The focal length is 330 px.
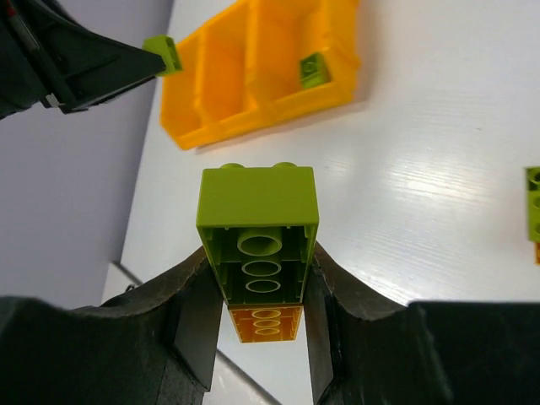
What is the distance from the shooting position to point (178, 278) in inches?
3.69

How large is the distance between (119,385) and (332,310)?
0.04 meters

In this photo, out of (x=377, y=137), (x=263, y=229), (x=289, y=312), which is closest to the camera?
(x=263, y=229)

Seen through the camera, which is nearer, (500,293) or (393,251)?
(500,293)

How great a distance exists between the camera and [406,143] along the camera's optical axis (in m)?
0.36

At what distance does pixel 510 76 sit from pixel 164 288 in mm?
350

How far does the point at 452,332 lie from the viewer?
3.2cm

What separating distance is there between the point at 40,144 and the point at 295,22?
1.936 feet

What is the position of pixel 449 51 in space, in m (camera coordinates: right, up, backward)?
(0.178, 0.153, -0.337)

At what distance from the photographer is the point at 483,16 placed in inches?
12.57

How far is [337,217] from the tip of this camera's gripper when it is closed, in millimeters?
271

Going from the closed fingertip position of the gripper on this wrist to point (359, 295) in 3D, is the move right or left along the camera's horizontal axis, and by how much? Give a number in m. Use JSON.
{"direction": "right", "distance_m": 0.025}

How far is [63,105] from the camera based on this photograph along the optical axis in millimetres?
273

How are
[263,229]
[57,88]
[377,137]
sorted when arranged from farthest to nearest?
[377,137], [57,88], [263,229]

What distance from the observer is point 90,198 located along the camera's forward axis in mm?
785

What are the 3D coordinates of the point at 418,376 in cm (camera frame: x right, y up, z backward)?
(1.5, -1.9, -3.5)

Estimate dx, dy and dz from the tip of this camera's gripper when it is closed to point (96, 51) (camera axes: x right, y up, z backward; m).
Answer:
(-0.141, 0.140, -0.118)

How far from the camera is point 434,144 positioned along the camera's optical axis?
339 millimetres

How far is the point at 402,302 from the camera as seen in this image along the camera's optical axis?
0.34 meters

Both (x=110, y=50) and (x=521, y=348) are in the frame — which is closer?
(x=521, y=348)

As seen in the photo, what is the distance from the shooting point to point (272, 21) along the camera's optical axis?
0.45m

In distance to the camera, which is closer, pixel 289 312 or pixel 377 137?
pixel 289 312

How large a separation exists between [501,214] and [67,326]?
0.34m

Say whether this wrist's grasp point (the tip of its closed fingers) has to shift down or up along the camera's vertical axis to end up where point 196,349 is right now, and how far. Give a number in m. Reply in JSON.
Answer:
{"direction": "down", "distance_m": 0.023}

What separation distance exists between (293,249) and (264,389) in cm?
43.0

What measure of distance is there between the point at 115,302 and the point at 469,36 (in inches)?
15.25

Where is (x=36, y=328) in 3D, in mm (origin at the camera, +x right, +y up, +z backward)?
(-27, -14, -37)
